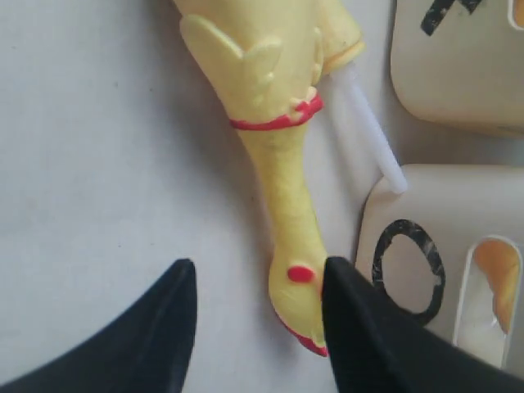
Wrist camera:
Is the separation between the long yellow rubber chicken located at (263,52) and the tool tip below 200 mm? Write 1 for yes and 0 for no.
1
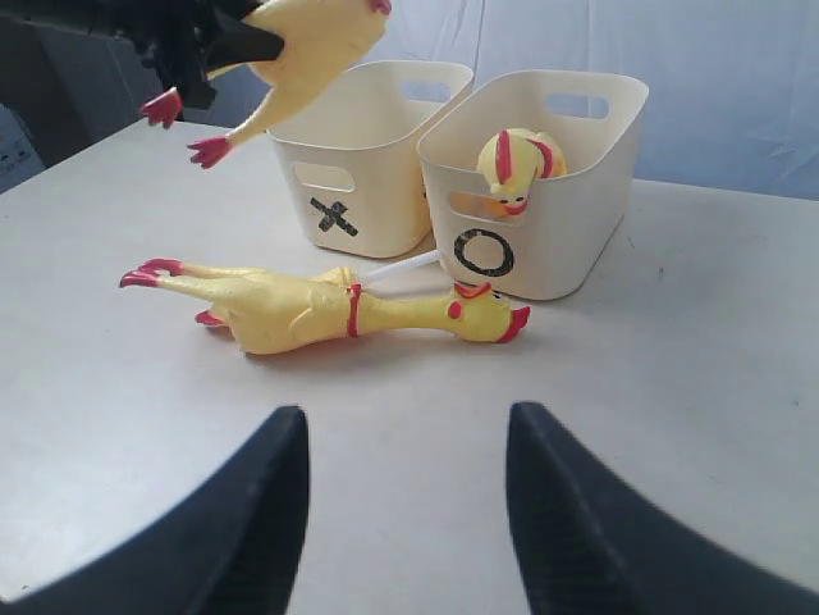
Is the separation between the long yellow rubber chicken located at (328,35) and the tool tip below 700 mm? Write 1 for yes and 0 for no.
1
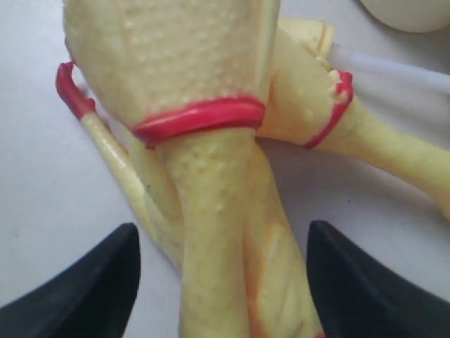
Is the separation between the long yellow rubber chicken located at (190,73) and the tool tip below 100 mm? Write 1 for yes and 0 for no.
1
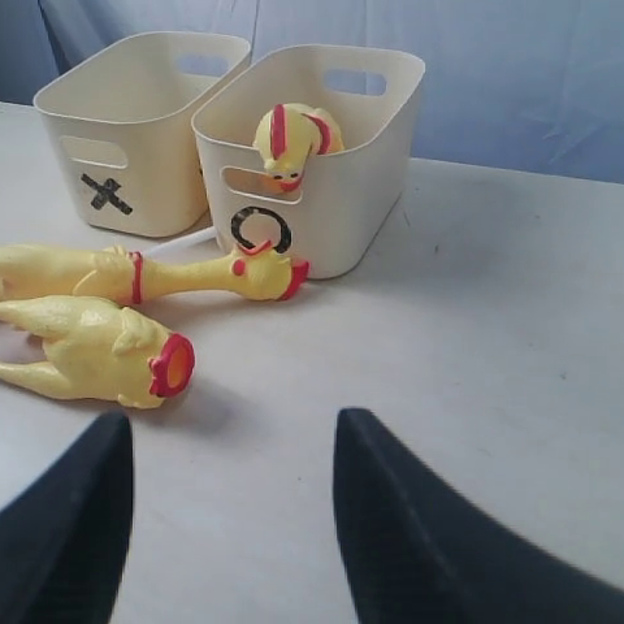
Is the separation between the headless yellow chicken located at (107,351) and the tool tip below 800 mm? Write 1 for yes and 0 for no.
1
